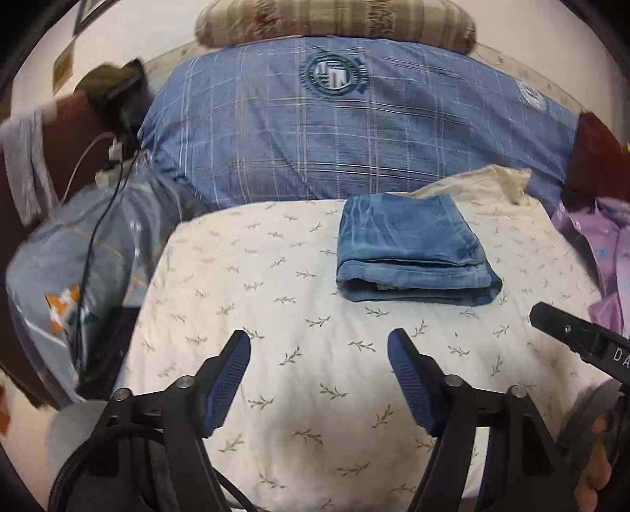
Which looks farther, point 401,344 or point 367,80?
point 367,80

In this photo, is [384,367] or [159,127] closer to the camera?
[384,367]

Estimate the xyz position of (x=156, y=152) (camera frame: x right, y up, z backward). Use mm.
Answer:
(-435, 310, -498)

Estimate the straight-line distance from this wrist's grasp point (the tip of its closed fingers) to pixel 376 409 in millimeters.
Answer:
125

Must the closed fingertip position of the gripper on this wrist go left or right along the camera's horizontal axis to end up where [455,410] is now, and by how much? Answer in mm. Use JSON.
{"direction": "right", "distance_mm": 45}

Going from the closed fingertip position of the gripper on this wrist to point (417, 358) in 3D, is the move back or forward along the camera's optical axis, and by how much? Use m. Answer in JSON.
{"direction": "back", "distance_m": 0.039}

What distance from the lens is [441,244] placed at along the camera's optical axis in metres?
0.27

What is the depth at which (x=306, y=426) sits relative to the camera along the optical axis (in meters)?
0.18

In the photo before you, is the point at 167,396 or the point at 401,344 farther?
the point at 401,344

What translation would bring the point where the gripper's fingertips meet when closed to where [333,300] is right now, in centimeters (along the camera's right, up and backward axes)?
(1.9, -0.5, -15.4)

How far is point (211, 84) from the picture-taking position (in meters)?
0.45

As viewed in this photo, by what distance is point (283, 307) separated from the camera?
28.1 cm

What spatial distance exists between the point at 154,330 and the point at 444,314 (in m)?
0.36

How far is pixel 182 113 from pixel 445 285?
69.2cm

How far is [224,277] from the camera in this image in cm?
32.9

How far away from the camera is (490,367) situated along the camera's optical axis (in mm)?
201

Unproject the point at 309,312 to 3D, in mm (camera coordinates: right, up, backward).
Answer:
(-9, -51, -274)

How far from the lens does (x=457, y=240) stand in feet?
0.86

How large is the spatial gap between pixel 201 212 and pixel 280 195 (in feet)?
0.66

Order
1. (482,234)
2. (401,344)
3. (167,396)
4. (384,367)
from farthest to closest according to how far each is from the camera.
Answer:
(482,234), (384,367), (401,344), (167,396)

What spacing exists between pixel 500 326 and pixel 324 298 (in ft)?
0.76

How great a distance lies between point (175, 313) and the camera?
0.909 feet

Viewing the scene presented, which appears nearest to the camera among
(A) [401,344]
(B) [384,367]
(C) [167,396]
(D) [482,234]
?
(C) [167,396]

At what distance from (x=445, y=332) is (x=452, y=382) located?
198 millimetres

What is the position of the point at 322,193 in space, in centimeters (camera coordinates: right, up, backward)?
(1.1, 16.3, -52.1)

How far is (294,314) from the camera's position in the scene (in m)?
0.27

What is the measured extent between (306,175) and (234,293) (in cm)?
32.5
